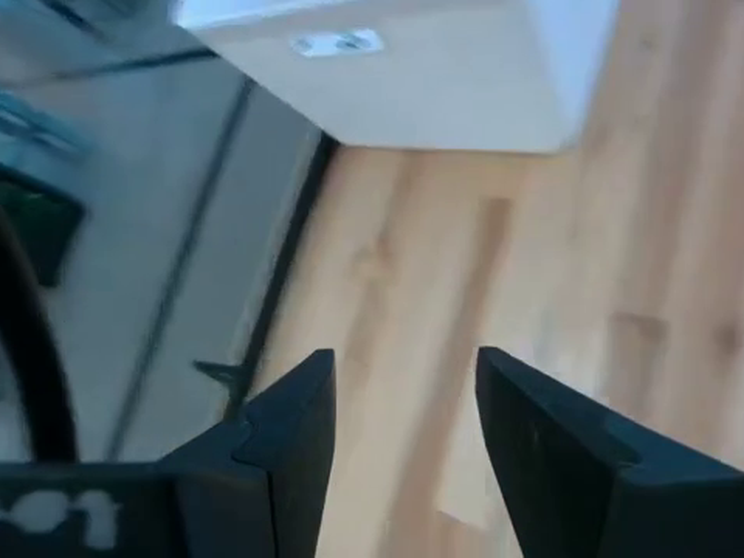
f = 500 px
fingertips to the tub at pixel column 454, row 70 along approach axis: 28.5 cm
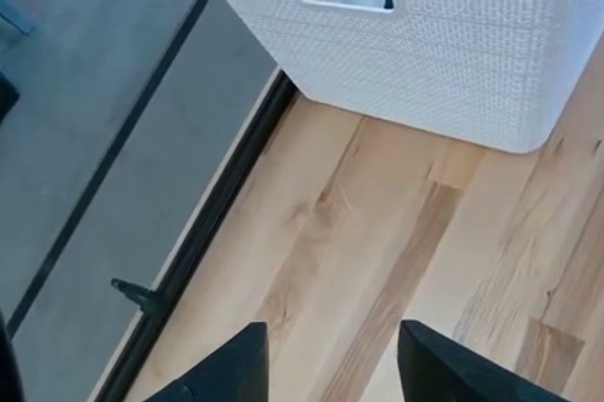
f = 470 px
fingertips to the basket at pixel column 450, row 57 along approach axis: 25.2 cm
